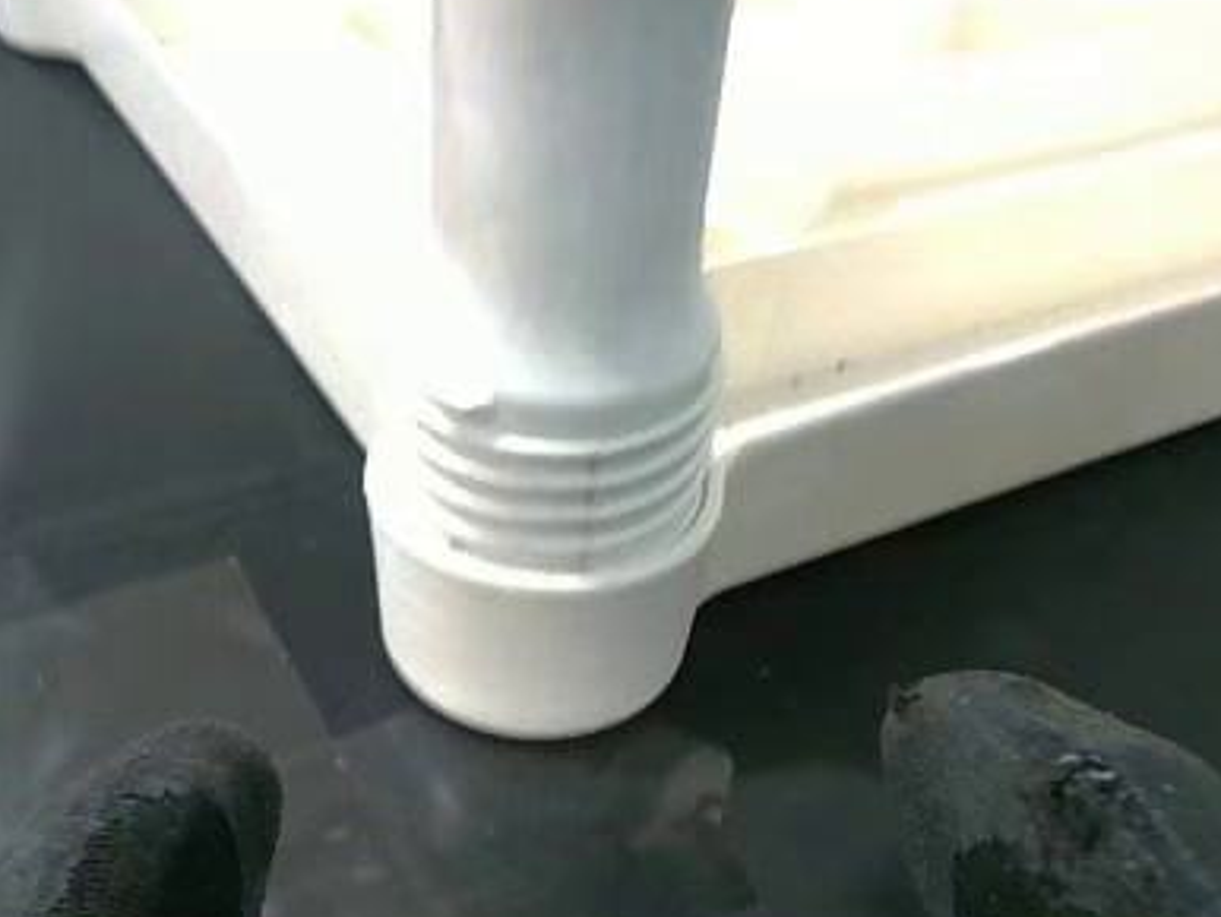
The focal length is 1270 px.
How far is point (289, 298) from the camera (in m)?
0.259
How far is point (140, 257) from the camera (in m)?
0.297
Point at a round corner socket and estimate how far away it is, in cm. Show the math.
Location: (517, 652)
Endpoints: (381, 599), (698, 605)
Apparent size = sqrt((698 - 381)^2 + (605 - 599)^2) = 317 px
Physical size: about 4.8 cm
Distance = focal length * physical size / apparent size = 1270 * 4.8 / 317 = 19.2 cm
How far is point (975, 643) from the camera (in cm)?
22.2
